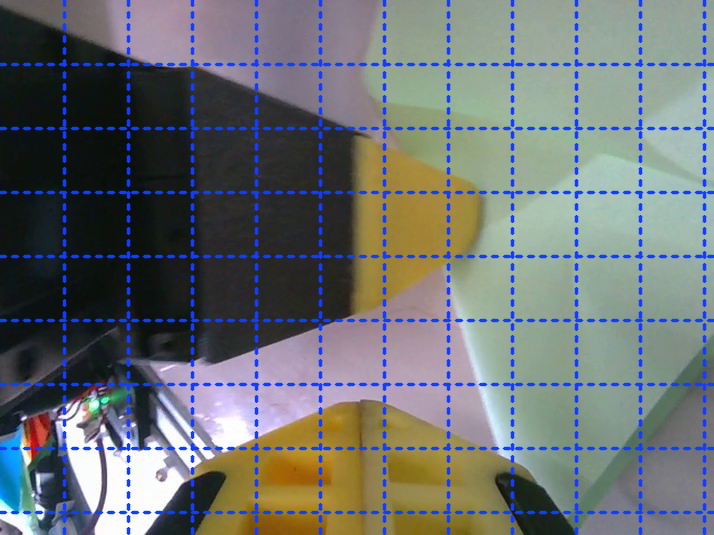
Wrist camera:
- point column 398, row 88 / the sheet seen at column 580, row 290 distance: 69 mm
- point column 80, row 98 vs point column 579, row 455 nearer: Point column 80, row 98
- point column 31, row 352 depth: 79 mm
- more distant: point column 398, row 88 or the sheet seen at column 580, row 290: Point column 398, row 88
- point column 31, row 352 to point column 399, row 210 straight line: 74 mm
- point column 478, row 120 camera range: 105 mm
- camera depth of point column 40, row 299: 76 mm
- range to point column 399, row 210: 89 mm
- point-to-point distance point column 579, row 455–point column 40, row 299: 118 mm
